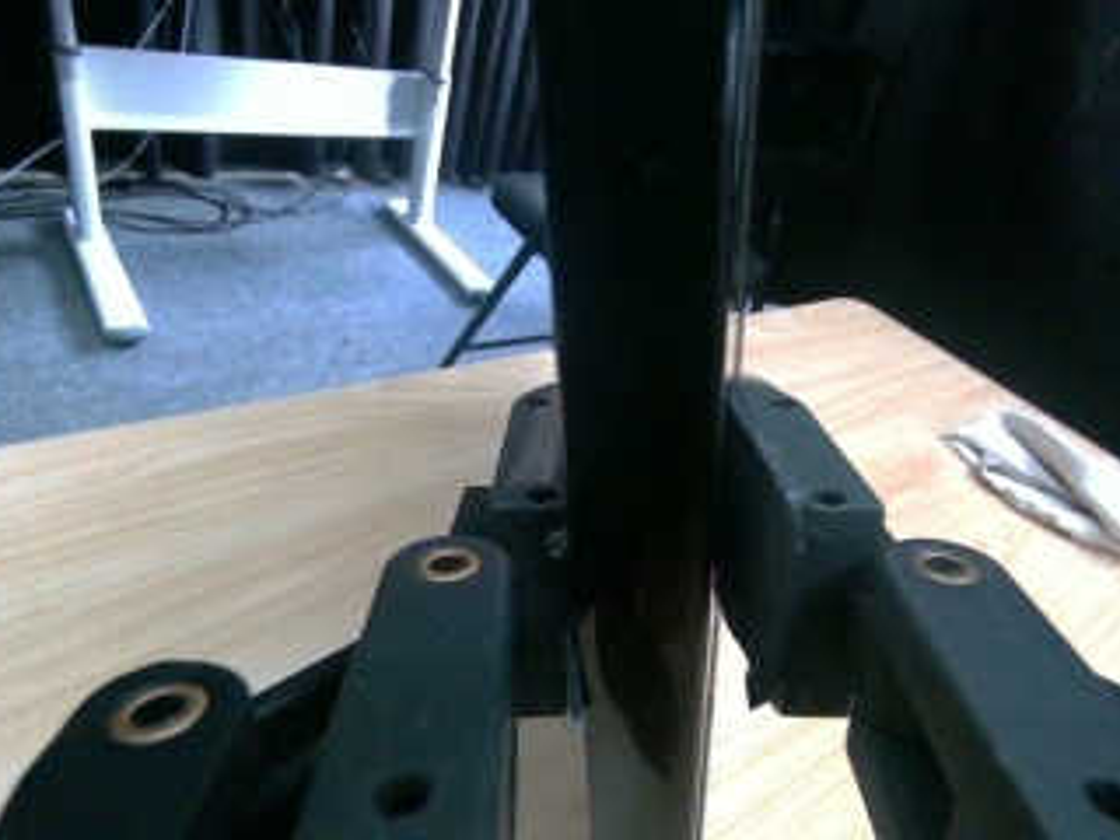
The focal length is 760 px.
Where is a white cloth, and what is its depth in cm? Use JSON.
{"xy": [1062, 484], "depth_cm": 48.4}
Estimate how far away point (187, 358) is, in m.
1.347
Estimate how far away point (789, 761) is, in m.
0.290
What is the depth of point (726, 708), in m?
0.303
